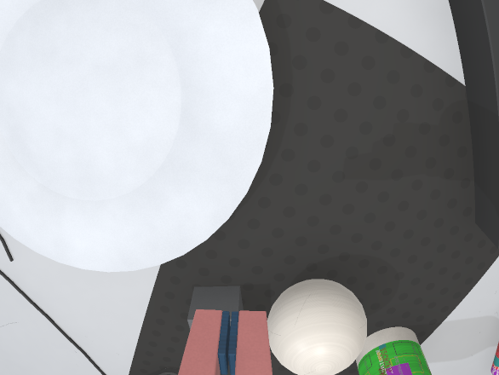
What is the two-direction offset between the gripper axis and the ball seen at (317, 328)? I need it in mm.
42 to the right, then 59 down

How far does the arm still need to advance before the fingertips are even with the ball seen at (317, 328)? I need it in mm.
47

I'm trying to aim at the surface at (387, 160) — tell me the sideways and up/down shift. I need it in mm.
86 to the right, then 21 up

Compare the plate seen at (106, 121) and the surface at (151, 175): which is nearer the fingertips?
surface at (151, 175)

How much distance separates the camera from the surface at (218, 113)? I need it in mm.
173

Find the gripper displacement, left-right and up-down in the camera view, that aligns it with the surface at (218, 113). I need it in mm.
11 to the left, then 51 up

